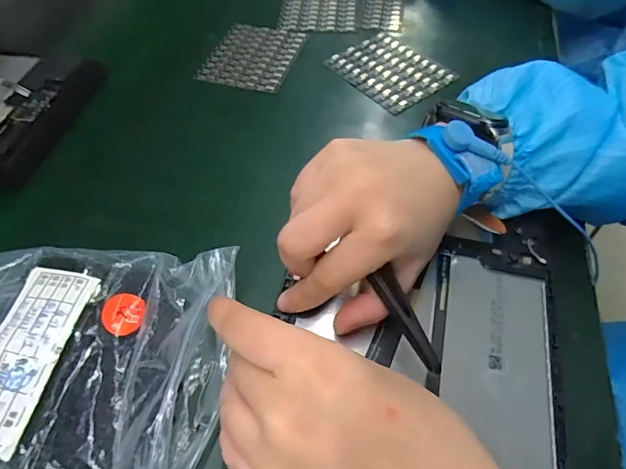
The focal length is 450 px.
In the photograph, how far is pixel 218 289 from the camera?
0.838ft

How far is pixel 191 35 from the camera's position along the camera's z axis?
766 mm

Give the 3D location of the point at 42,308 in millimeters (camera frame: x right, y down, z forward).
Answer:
(-147, 40, 244)

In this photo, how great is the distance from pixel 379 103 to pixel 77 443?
32.7cm

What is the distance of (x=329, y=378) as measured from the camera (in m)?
0.162

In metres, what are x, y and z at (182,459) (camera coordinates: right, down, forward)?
(-0.065, 0.112, 0.224)

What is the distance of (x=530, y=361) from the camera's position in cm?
22.8

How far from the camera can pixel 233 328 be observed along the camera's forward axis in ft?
0.606

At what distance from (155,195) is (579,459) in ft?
0.986

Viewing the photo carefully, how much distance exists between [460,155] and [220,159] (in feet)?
0.613

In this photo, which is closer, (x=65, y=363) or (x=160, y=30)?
(x=65, y=363)

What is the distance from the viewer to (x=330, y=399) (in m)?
0.159

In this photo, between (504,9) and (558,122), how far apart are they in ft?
1.023

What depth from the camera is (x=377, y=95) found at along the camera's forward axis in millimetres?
397

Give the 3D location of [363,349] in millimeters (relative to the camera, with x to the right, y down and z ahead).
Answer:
(26, 60, 233)

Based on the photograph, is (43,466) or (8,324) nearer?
(43,466)

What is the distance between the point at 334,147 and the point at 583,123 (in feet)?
0.470

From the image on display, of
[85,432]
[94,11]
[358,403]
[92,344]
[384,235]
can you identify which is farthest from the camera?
[94,11]

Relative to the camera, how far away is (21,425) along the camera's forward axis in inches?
8.61

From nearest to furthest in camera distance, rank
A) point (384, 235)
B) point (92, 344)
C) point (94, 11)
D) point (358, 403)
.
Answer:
point (358, 403) < point (384, 235) < point (92, 344) < point (94, 11)

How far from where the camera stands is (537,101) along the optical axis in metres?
0.264

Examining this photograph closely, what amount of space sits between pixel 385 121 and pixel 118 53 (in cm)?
64.7

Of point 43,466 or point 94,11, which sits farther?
point 94,11
